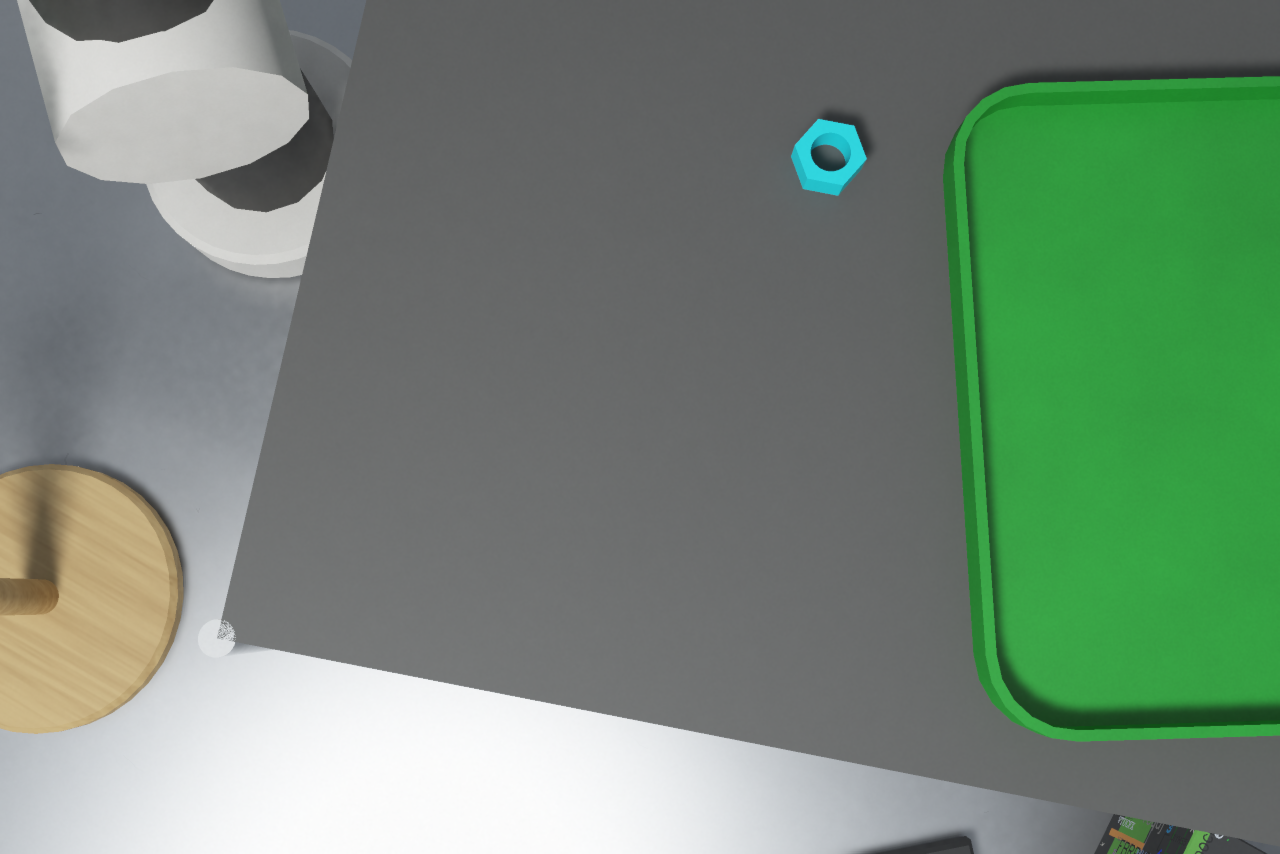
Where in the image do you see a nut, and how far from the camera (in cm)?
(834, 138), 39.0 cm

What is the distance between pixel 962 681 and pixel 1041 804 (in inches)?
12.17

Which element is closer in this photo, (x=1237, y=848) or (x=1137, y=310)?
(x=1137, y=310)

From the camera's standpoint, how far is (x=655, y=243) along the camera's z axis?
0.392m

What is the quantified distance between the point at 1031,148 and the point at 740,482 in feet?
0.454

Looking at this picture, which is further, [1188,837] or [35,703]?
[35,703]

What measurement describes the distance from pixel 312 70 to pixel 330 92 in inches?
0.60

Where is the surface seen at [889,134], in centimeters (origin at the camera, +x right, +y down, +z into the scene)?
(7.8, -9.2, 39.7)

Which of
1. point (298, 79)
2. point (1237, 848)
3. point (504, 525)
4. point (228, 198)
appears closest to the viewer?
point (504, 525)

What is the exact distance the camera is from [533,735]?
644mm

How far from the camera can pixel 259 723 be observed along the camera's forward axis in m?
0.644

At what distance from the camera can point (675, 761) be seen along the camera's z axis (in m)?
0.642

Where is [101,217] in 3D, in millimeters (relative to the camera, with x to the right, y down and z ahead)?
(-289, -113, 680)

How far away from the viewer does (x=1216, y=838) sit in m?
0.553

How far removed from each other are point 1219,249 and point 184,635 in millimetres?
514

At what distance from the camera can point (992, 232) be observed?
15.33 inches

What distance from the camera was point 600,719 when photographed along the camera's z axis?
0.645 metres

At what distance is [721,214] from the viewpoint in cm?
39.3
